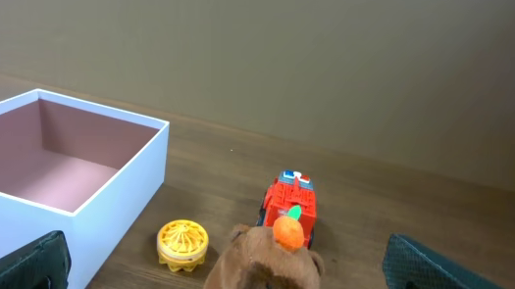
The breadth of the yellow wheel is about 4.9 cm.
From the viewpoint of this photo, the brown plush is 18.5 cm away.
